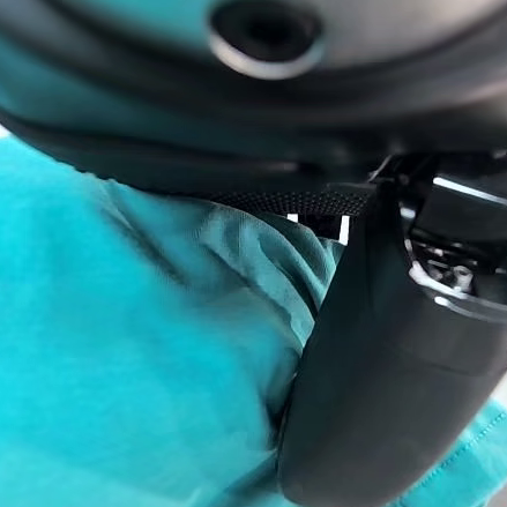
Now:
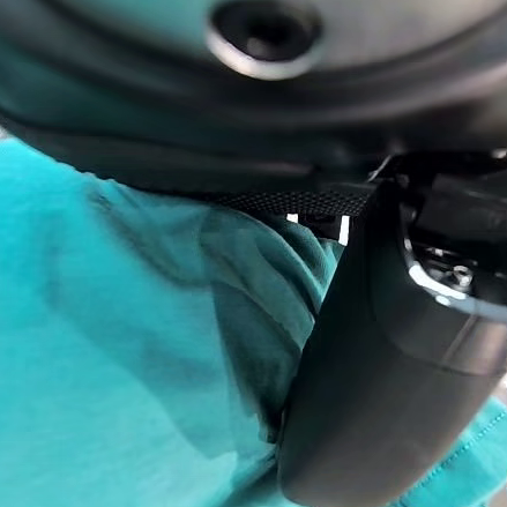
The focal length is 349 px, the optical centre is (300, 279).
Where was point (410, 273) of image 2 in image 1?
moved
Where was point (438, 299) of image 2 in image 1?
moved
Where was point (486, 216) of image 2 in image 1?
on the gripper
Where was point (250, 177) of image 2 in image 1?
on the gripper
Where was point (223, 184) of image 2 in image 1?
on the gripper
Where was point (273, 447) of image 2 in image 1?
moved
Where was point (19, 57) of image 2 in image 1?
on the gripper
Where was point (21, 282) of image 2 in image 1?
moved
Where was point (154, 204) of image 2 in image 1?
moved
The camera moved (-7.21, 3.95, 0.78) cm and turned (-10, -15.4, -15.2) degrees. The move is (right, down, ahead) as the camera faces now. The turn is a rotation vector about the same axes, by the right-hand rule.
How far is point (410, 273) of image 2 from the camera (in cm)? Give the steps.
Same point in image 1: it moved, so can't triangulate
Depth ~ 6.5 cm
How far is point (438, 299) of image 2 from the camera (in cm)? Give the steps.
Same point in image 1: it moved, so can't triangulate
Depth ~ 6.5 cm
